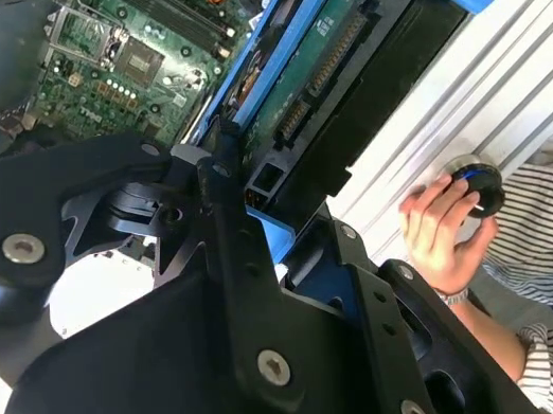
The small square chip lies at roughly 18.0 in from the camera.
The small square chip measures 1.7 in across.
